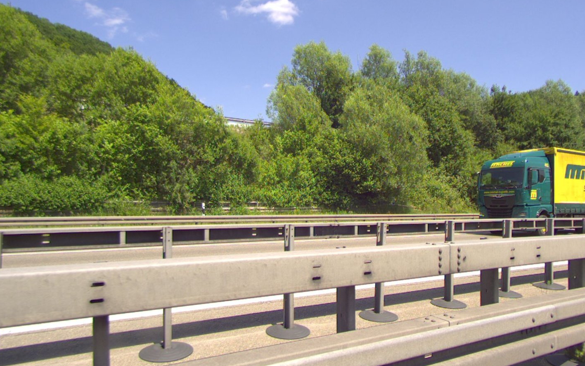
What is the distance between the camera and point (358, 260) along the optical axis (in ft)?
17.5

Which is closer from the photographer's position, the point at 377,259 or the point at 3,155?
the point at 377,259

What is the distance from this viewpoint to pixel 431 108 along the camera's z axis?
37.9m

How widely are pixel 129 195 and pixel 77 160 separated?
2.83m

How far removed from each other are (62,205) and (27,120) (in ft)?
13.9

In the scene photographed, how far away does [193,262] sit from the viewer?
904 centimetres

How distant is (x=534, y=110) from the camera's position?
153 feet

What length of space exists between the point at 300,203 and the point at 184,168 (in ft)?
26.5

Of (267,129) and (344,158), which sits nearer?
(344,158)

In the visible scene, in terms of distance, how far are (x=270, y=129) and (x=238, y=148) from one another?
8.41 meters

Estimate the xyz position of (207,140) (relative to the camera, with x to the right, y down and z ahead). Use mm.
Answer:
(-4899, -2332, 23469)

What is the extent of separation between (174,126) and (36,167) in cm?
668

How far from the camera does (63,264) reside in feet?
27.6

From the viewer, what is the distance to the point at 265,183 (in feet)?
83.8

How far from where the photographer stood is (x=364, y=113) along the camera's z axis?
98.5 ft

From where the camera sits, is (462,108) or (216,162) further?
(462,108)

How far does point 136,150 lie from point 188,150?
293 centimetres

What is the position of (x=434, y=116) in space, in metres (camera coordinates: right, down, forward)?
(13.17, -5.90, 37.76)

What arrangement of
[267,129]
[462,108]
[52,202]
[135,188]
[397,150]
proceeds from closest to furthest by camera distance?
[52,202]
[135,188]
[397,150]
[267,129]
[462,108]

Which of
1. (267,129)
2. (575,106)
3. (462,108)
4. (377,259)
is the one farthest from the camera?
(575,106)

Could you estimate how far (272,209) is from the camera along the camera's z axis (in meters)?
24.9

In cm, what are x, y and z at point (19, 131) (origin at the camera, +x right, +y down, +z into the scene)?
(-1262, -227, 1902)

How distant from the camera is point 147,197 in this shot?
69.7ft
